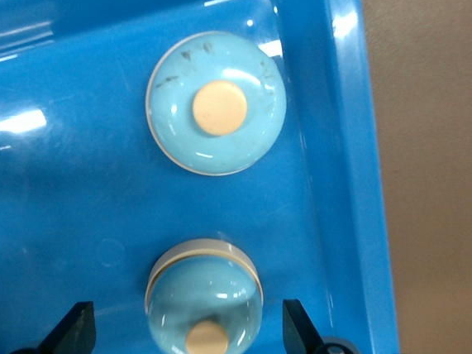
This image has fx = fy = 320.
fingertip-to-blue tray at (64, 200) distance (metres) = 0.085
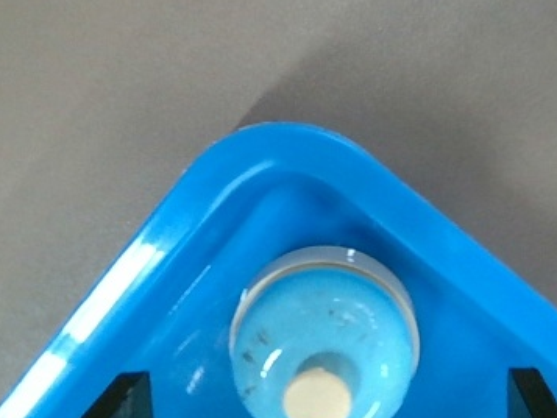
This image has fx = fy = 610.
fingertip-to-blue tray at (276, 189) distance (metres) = 0.064
